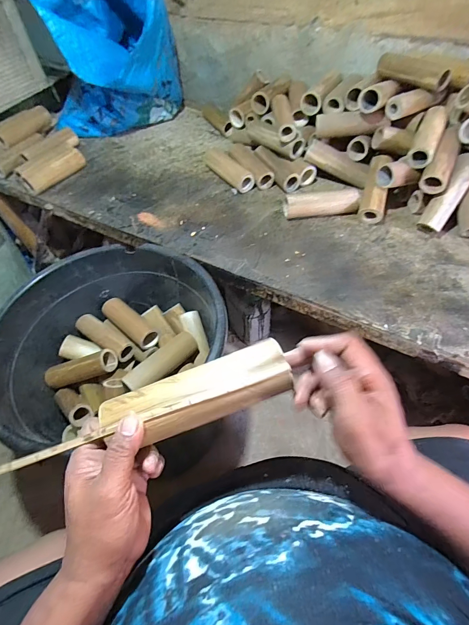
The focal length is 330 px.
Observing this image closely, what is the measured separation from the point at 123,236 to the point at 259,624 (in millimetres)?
807

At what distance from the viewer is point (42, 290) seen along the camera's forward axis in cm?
77.1

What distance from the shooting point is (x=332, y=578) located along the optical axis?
237 mm

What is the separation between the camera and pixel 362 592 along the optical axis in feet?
0.761

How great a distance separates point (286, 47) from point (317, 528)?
4.017ft

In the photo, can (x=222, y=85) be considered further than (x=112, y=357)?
Yes

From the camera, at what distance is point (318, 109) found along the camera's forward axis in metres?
0.862

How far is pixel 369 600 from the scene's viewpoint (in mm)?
228

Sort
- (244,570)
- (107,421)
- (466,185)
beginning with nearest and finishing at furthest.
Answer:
(244,570) < (107,421) < (466,185)

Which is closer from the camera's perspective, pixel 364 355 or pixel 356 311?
pixel 364 355

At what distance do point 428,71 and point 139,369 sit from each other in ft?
3.062

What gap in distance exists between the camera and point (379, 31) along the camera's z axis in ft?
2.906

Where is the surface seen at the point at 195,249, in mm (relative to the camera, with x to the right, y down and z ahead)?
(-92, -148, 775)

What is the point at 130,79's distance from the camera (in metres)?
0.898

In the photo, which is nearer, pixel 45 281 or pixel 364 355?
pixel 364 355

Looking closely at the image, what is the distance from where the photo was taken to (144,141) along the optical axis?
110.4 cm

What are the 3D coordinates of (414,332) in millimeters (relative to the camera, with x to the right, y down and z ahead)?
(333, 37, 606)

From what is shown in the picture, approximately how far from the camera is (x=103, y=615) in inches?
10.30

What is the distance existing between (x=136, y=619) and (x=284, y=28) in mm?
1320

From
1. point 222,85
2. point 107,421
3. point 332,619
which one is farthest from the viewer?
point 222,85

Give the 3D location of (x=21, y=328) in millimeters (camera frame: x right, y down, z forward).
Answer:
(-479, 36, 735)

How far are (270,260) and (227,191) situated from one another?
0.298 meters

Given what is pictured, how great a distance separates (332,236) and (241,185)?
28.6 centimetres
